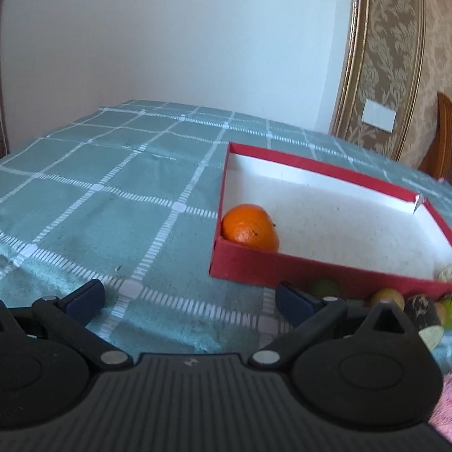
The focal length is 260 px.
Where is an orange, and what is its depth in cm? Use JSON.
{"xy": [249, 227], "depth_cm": 15.7}
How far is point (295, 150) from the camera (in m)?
0.428
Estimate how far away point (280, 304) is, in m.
0.133
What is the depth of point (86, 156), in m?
0.312
